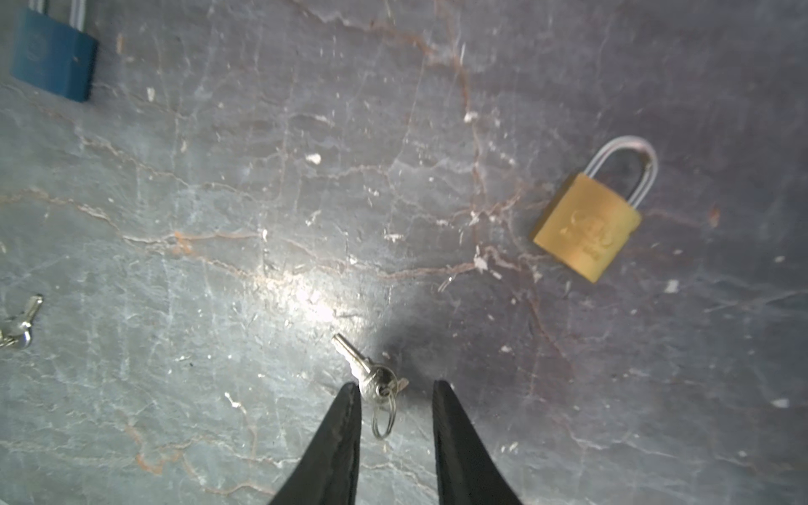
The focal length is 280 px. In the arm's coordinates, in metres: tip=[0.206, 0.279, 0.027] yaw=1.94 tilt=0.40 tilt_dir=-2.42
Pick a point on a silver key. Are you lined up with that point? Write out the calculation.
Silver key: pixel (380, 384)
Going straight down, the gripper lands at: (400, 373)
Gap right in the picture ~ -0.008 m
Gap up in the picture ~ -0.004 m
Picture right, in the arm's axes = (cos(yaw), sin(yaw)) = (cos(1.94), sin(1.94)) = (-0.361, 0.933)
Picture up, in the arm's axes = (-sin(yaw), cos(yaw)) = (-0.933, -0.361)
Move = gap right * picture right + gap up * picture up = -0.008 * (-0.361, 0.933) + (-0.004) * (-0.933, -0.361) = (0.007, -0.006) m
Target = tip + move = (0.206, 0.279) + (0.007, -0.006) = (0.213, 0.273) m
Distance to move = sqrt(0.007**2 + (-0.006)**2) = 0.009 m
Lined up (within 0.02 m)? 0.009 < 0.02, so yes
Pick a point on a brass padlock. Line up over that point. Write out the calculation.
Brass padlock: pixel (587, 223)
Going straight down, the gripper lands at: (400, 373)
Gap right in the picture ~ 0.059 m
Gap up in the picture ~ 0.056 m
Picture right, in the arm's axes = (cos(yaw), sin(yaw)) = (cos(1.94), sin(1.94)) = (-0.361, 0.933)
Picture up, in the arm's axes = (-sin(yaw), cos(yaw)) = (-0.933, -0.361)
Move = gap right * picture right + gap up * picture up = 0.059 * (-0.361, 0.933) + 0.056 * (-0.933, -0.361) = (-0.074, 0.035) m
Target = tip + move = (0.206, 0.279) + (-0.074, 0.035) = (0.132, 0.314) m
Distance to move = sqrt((-0.074)**2 + 0.035**2) = 0.082 m
Lined up before the move (within 0.02 m)? 0.082 >= 0.02, so no
